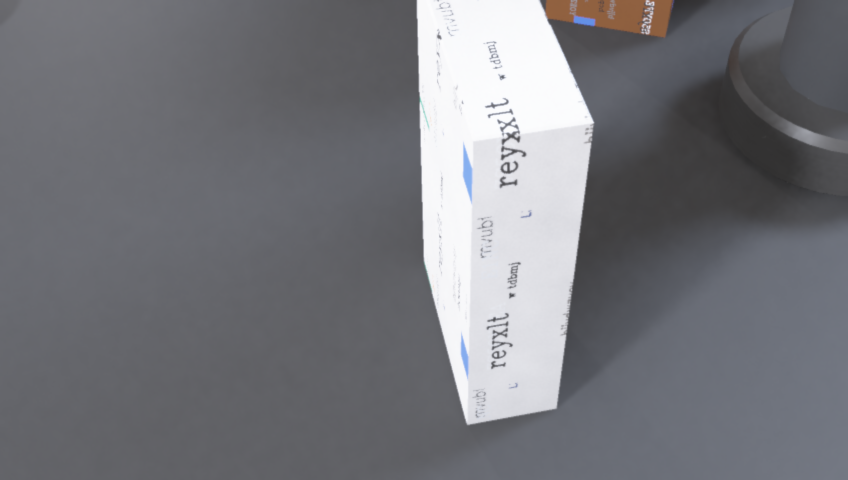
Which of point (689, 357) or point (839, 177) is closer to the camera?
point (689, 357)

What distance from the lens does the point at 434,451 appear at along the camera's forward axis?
44.4cm

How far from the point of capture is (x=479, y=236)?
0.37 metres

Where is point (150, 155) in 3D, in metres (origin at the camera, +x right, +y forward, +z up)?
(-0.137, 0.559, 0.042)

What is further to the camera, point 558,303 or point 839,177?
point 839,177

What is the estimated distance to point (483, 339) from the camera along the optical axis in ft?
1.34

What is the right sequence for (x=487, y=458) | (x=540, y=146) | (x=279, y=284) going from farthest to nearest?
(x=279, y=284)
(x=487, y=458)
(x=540, y=146)

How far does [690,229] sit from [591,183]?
0.173 ft

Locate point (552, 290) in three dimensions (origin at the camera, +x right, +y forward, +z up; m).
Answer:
(0.046, 0.395, -0.018)

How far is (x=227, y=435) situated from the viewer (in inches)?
17.75

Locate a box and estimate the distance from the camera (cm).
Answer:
(500, 197), 35.4 cm

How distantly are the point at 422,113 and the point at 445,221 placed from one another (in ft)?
0.15

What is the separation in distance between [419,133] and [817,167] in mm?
192

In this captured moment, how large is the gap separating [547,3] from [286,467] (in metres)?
0.31

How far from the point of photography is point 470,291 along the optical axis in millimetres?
386

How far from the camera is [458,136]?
358mm

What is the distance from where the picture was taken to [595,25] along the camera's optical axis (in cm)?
61.9

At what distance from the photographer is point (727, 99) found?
21.66 inches
